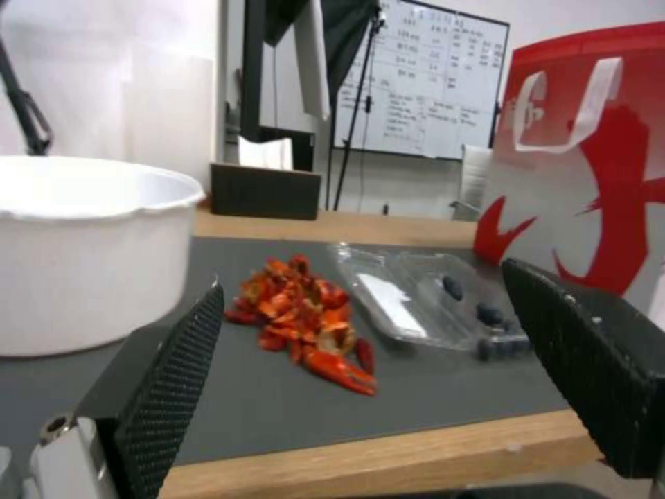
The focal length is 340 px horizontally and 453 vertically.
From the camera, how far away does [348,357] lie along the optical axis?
1.036ft

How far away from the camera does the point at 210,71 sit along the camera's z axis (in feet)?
2.25

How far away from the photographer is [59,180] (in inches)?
15.12

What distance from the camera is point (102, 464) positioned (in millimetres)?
64

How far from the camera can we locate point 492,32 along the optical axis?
2790 mm

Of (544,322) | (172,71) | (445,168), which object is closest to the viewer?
(544,322)

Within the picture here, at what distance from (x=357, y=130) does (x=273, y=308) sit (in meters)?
2.44

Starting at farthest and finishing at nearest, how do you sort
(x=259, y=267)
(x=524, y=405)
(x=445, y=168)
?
(x=445, y=168), (x=259, y=267), (x=524, y=405)

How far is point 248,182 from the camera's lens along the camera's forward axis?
27.23 inches

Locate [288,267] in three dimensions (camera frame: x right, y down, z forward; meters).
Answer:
(-0.055, 0.015, 0.434)

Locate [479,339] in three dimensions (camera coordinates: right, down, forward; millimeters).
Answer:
(166, 73, 374)

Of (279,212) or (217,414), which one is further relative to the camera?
(279,212)

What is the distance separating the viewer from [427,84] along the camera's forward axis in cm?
272.4

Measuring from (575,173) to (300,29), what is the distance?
1.20 meters

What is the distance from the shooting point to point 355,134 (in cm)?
266.1

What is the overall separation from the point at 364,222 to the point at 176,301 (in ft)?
1.78

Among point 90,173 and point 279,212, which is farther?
point 279,212

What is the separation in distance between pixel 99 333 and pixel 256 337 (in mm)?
128

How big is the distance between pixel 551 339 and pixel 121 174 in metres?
0.46

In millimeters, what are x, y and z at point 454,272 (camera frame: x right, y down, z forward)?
(185, 24, 507)

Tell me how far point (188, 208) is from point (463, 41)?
297.7 centimetres

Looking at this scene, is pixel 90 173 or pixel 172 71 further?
pixel 172 71

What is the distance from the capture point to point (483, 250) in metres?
0.66
